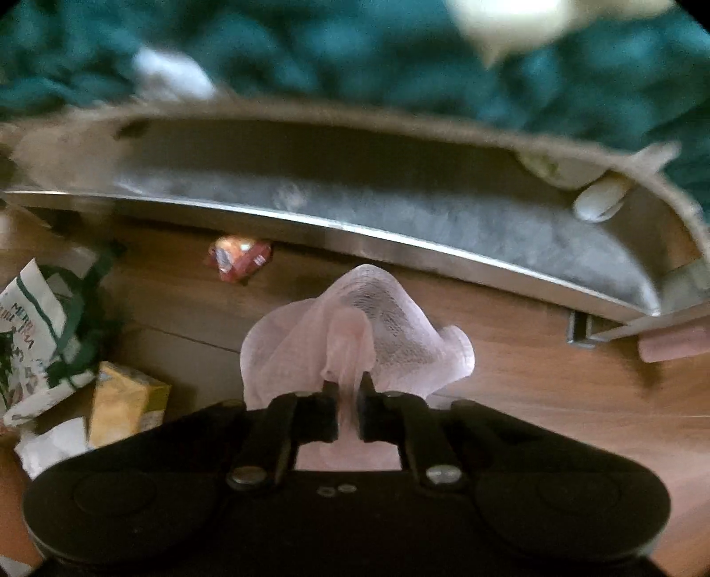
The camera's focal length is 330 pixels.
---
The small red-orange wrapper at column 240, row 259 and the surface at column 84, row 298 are 16.7 cm apart.
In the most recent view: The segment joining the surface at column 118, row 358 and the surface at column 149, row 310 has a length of 5.6 cm.
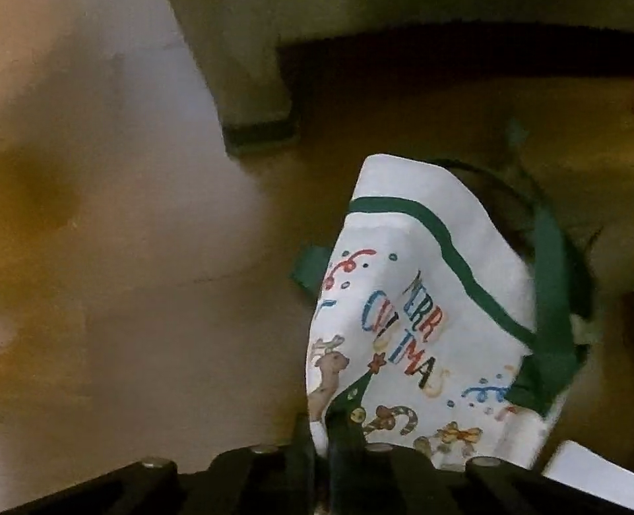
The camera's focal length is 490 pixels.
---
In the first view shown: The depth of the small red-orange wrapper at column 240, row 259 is 24.0 cm.
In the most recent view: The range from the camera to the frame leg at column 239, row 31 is 18.1 cm.
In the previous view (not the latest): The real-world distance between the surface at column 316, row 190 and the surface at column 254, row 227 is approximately 4.4 cm.
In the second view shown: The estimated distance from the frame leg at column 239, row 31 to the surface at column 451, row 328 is 14.3 cm.
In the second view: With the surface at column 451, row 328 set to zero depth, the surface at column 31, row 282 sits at 4.5 cm.
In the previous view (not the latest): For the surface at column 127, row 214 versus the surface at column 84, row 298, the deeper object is the surface at column 84, row 298.
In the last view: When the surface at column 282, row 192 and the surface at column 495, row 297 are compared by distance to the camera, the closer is the surface at column 495, row 297.
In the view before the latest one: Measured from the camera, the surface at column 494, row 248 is 15.9 cm away.
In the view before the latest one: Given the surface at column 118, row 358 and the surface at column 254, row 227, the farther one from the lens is the surface at column 118, row 358.
